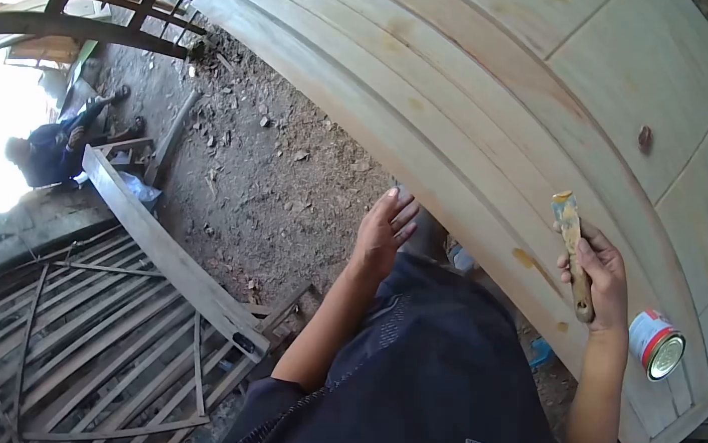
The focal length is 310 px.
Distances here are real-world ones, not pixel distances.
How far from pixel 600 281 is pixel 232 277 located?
183.7 centimetres

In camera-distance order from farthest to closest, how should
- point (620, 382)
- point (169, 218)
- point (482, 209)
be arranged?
point (169, 218) > point (482, 209) > point (620, 382)

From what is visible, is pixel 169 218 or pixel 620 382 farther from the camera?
pixel 169 218

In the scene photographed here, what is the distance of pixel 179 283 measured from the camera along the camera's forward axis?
48.70 inches

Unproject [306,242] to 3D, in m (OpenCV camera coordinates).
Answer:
(-0.241, 0.103, 1.556)

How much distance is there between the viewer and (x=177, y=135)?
1735 mm

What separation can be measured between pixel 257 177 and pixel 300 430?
1.506 metres

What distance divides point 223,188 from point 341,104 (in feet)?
4.516

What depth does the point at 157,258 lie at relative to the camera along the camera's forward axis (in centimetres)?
124.3

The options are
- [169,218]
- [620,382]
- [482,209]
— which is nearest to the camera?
[620,382]

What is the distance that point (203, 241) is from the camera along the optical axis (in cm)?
180.0

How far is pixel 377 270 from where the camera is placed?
450mm

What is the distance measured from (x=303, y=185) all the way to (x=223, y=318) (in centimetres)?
72.9

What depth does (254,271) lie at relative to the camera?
1.683m

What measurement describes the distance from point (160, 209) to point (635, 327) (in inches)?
98.57

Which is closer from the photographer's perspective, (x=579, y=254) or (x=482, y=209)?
(x=579, y=254)

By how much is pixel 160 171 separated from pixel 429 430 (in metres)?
2.209

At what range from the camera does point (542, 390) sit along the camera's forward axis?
1.218m

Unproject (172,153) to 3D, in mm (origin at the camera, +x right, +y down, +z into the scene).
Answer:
(-1208, -473, 1761)

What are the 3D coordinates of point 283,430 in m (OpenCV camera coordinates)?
(-0.061, 0.166, 0.203)

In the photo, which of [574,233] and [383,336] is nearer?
[574,233]

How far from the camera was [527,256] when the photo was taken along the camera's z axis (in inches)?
18.16

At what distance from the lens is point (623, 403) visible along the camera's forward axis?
39.5 cm
